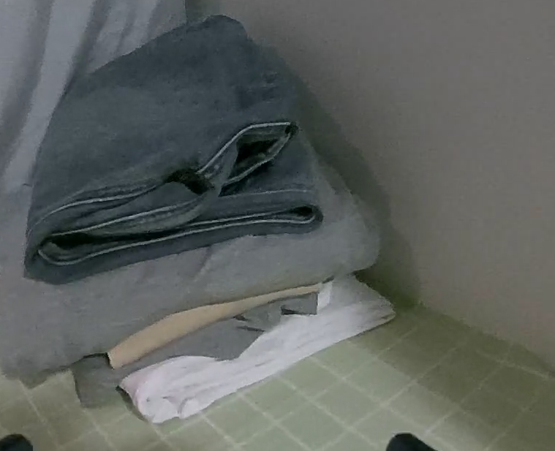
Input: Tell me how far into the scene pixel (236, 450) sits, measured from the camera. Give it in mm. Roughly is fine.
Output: Somewhere near 385 mm.
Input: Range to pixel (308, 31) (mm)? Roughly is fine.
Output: That's 474 mm.
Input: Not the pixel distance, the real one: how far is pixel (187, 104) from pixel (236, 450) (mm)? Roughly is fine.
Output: Roughly 264 mm.
